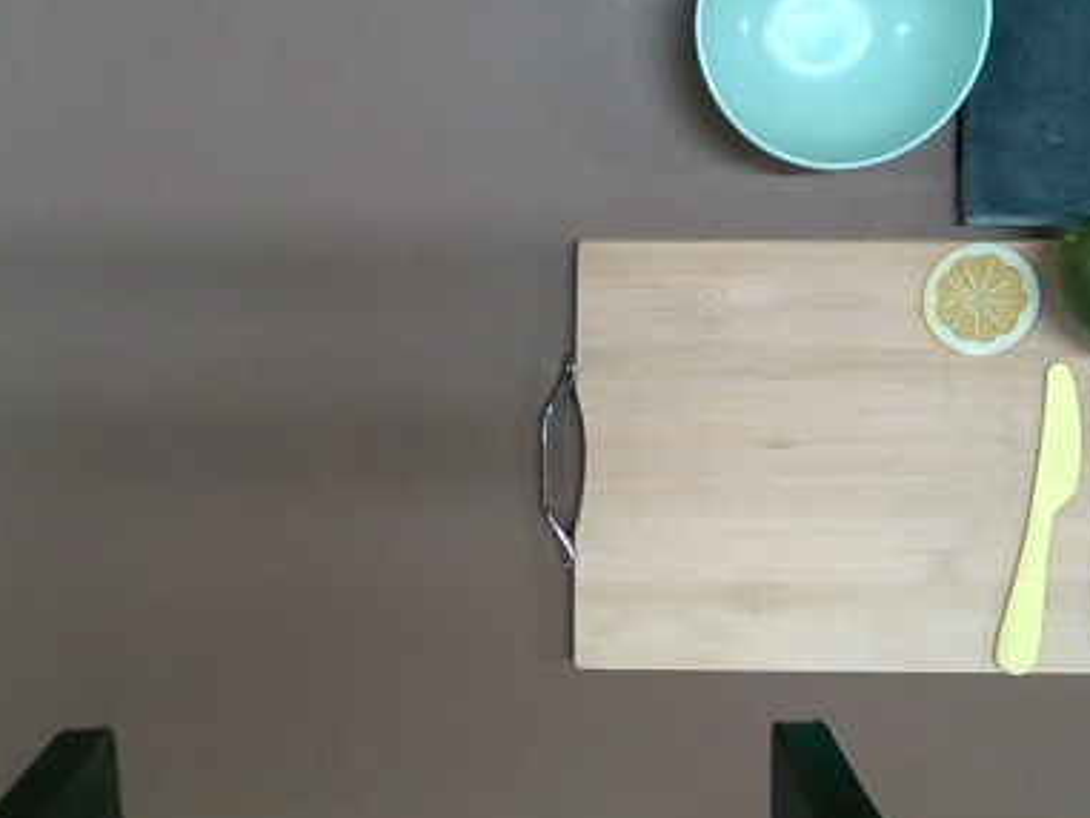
In an unaltered print of this photo, which half, left or right, should you tell a friend to check for the green bowl at pixel [842, 18]? -> right
Which way should the camera turn, right or left, for the wooden cutting board at pixel [805, 499] to leave the frame before whatever is at the centre of the current view does? -> left
